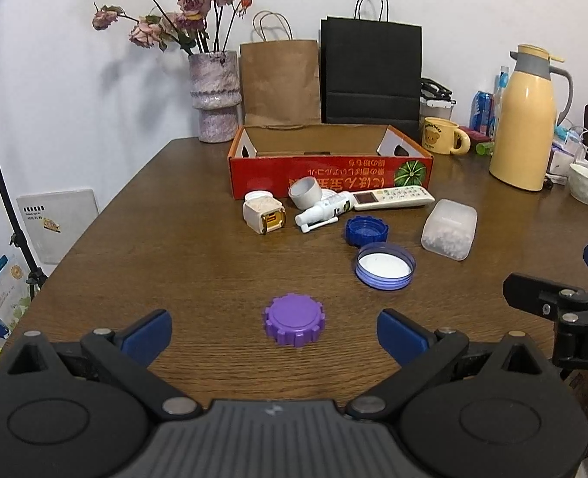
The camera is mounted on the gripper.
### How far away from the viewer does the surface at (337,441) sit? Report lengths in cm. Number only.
5.0

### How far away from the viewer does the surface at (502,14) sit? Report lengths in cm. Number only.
67.3

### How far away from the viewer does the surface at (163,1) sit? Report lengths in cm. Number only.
65.7

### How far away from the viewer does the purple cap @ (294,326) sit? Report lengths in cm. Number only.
26.1

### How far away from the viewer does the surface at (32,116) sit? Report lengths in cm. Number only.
78.2

